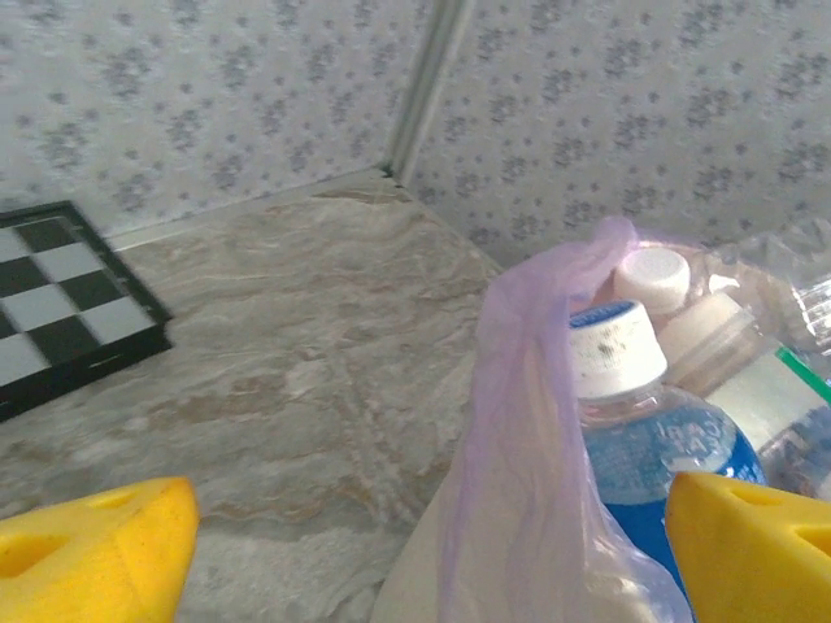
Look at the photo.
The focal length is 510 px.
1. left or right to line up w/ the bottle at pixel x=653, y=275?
Confirmed: right.
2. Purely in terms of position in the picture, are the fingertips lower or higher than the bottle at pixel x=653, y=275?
In the picture, the fingertips appear lower than the bottle at pixel x=653, y=275.
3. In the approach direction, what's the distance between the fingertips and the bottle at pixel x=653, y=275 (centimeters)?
Estimated 14.5 cm.
